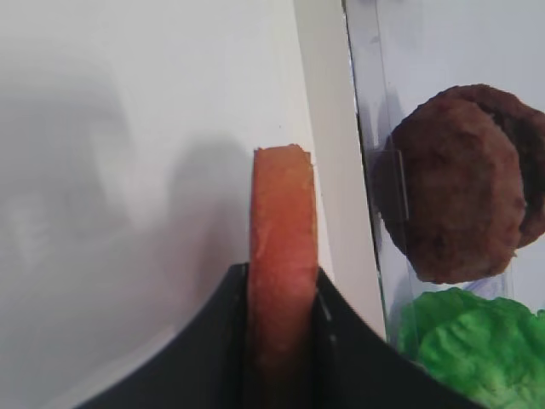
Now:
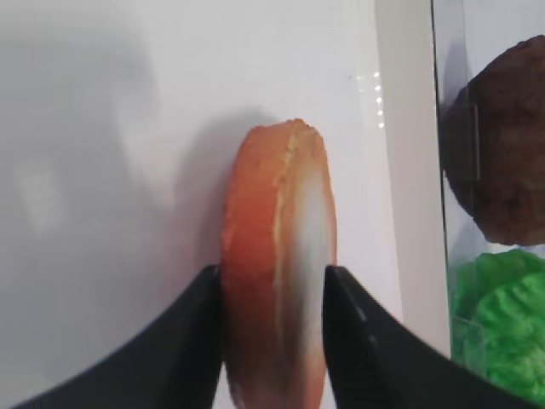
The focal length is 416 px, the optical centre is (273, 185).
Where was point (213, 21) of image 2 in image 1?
[137, 78]
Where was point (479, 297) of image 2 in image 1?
[421, 337]
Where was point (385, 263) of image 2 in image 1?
hidden
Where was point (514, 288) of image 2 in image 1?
[453, 326]
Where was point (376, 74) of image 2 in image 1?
[305, 123]
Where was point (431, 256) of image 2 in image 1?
[367, 296]
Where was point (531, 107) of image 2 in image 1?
[444, 153]
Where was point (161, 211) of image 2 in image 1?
[81, 256]
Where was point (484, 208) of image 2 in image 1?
[415, 247]
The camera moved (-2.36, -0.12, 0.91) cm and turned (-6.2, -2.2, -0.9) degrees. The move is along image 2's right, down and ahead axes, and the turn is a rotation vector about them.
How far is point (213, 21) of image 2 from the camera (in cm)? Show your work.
Same point in image 1: (137, 78)
Lens distortion: small
Corrected for the turn = (137, 78) rotated by (6.2, 2.2, 0.9) degrees = (152, 28)
Shift in x = 152 − 213 = -61 px
Pixels from centre = 152 − 273 = -121 px
Depth = (focal length × move right − pixels from centre × move ahead) / shift = (416 × (-2.36) − (-121) × 0.91) / (-61) = (-981.76 − (-110.11)) / (-61) = -871.65 / (-61) = 14.3 cm
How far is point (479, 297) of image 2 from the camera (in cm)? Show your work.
Same point in image 1: (421, 337)
Lens distortion: small
Corrected for the turn = (421, 337) rotated by (6.2, 2.2, 0.9) degrees = (432, 292)
Shift in x = 432 − 479 = -47 px
Pixels from centre = 432 − 273 = 159 px
Depth = (focal length × move right − pixels from centre × move ahead) / shift = (416 × (-2.36) − 159 × 0.91) / (-47) = (-981.76 − 144.69) / (-47) = -1126.45 / (-47) = 24.0 cm
